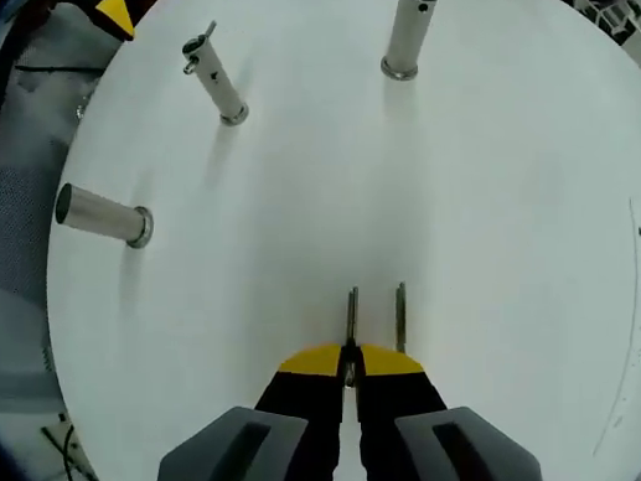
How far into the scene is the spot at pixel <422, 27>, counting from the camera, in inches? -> Maybe 3.9 in.
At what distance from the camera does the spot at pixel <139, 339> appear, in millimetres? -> Somewhere near 130 mm.
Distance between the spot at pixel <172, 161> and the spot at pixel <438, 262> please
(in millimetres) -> Roughly 167 mm.
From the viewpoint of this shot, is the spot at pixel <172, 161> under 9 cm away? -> Nope.
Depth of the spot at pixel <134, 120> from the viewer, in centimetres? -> 15.4 cm, roughly.
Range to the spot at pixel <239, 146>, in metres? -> Depth: 0.142 m.
